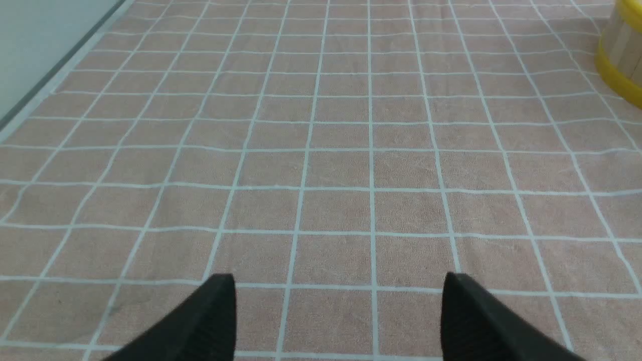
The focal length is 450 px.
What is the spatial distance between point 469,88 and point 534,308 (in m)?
0.215

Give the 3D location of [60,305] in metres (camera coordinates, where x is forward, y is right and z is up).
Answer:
(0.243, -0.140, -0.064)

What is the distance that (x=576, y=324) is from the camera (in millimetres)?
231

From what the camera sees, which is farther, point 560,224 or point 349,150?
point 349,150

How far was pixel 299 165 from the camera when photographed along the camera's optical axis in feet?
1.059

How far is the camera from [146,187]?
30.9cm

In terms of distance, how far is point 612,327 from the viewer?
230mm

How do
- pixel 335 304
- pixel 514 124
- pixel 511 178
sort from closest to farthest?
pixel 335 304
pixel 511 178
pixel 514 124

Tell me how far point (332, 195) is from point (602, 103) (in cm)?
24.7

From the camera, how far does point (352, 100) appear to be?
0.384 metres

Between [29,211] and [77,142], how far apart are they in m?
0.074

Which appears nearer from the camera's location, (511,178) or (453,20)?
(511,178)

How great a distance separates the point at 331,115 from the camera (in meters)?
0.368

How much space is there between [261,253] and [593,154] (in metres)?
0.247

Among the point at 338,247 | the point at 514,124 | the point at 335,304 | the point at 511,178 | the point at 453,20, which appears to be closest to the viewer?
the point at 335,304

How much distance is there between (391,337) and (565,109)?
25.6 cm

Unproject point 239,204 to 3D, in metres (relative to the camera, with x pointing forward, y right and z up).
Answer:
(0.296, -0.056, -0.012)

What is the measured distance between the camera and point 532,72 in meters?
0.412

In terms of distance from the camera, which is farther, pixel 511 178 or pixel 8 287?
pixel 511 178

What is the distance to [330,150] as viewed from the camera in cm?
33.5

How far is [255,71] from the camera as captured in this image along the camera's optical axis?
0.422m

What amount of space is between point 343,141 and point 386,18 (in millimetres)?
227

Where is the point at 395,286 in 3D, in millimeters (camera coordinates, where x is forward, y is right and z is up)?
(249, 39, -55)
